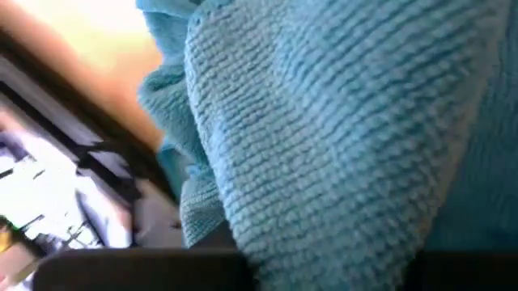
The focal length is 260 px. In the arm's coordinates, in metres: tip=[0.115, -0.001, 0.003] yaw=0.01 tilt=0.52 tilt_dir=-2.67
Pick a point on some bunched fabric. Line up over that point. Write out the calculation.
Bunched fabric: pixel (242, 211)
Spot straight below the gripper: (301, 169)
Offset right in the picture: about 0.004 m
Offset up in the picture: about 0.029 m, after correcting for the viewing angle (in raw pixels, the point is below the landing spot)
Picture right, in the arm's axes = (cos(yaw), sin(yaw)) = (cos(0.01), sin(0.01)) = (1.000, 0.010)
Picture up, in the arm's axes = (-sin(yaw), cos(yaw)) = (-0.010, 1.000)
Move = offset right * picture right + offset up * picture up = 0.004 * (1.000, 0.010) + 0.029 * (-0.010, 1.000) = (0.004, 0.029) m
New position = tip + move = (0.115, -0.001) + (0.004, 0.029) = (0.119, 0.028) m
Length of the move = sqrt(0.004^2 + 0.029^2) = 0.029 m
Lined up before the move (within 0.02 m)? 0.029 >= 0.02, so no
